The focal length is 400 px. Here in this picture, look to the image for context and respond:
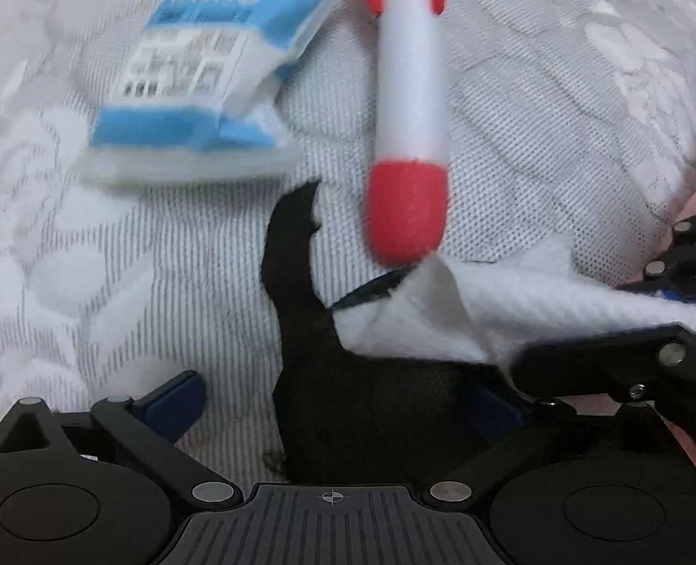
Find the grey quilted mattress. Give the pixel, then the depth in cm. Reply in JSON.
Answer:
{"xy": [574, 83], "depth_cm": 17.5}

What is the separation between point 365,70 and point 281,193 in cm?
7.1

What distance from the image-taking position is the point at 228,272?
0.147 meters

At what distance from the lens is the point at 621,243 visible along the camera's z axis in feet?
0.552

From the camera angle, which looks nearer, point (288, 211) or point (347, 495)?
point (347, 495)

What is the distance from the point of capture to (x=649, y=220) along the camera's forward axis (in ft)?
0.565

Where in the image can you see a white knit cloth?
[520, 299]

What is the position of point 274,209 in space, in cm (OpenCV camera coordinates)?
(-2.8, -2.8, 15.0)

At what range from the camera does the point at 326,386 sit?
139 millimetres

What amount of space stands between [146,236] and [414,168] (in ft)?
0.344

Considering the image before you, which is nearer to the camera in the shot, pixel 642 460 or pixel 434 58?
pixel 642 460

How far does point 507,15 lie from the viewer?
0.179 metres

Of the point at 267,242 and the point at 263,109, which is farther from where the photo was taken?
the point at 267,242

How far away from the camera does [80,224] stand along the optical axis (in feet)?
0.465

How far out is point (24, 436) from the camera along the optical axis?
67mm

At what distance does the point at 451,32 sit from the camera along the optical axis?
0.562 feet

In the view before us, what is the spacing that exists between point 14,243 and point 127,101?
0.092 m

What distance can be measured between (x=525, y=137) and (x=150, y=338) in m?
0.185

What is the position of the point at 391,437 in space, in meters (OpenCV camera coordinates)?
(0.015, 0.054, 0.134)
